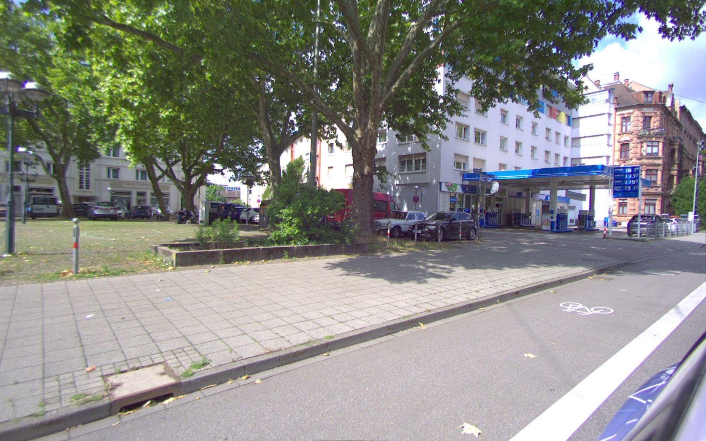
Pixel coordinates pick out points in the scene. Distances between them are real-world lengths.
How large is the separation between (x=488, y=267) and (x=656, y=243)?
667 inches

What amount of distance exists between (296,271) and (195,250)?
11.2ft

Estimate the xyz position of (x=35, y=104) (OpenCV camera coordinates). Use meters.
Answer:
(-7.23, -2.48, 8.44)

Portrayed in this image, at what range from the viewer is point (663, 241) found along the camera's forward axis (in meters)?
20.6

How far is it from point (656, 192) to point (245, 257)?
2200 inches

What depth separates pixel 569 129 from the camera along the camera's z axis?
50.4 meters

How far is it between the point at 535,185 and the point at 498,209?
19.4 feet

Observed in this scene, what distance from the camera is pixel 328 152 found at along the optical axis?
4575 centimetres

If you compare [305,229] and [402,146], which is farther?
[402,146]

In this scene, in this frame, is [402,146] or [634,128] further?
[634,128]

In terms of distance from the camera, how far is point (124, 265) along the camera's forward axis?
7.69 m

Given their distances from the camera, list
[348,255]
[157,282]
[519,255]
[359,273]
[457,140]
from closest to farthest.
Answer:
[157,282] → [359,273] → [348,255] → [519,255] → [457,140]

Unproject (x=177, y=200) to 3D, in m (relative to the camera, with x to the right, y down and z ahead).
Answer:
(-26.83, -2.39, 57.23)

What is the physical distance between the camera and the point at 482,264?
10.1 meters

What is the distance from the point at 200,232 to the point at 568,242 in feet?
58.0

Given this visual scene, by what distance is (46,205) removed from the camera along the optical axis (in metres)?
33.6

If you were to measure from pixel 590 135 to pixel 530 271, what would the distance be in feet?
169

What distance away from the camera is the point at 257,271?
7.76m

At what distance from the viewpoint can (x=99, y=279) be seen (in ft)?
21.3

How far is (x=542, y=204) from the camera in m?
45.7

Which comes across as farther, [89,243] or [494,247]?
[494,247]

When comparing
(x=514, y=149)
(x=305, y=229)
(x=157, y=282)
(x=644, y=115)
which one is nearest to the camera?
(x=157, y=282)

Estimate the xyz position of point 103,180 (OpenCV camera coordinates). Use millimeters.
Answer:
(-34187, -4850, 50909)
